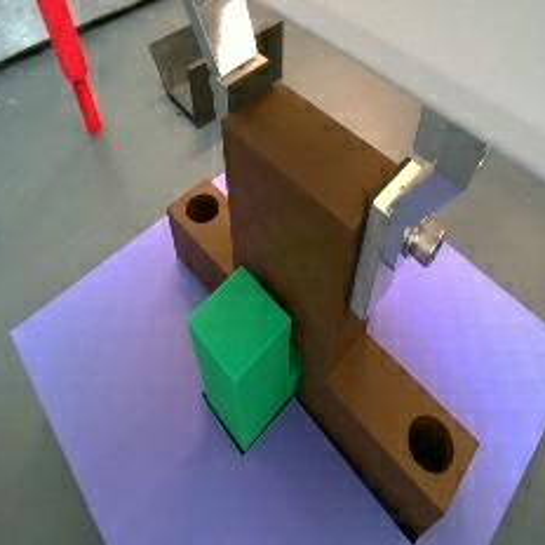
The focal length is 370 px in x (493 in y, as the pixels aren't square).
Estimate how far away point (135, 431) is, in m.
0.183
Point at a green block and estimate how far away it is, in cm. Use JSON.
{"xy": [240, 348], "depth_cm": 14.4}
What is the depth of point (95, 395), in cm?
19.1
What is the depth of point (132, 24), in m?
0.491
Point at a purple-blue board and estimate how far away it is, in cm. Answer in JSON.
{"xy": [128, 400], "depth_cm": 19.0}
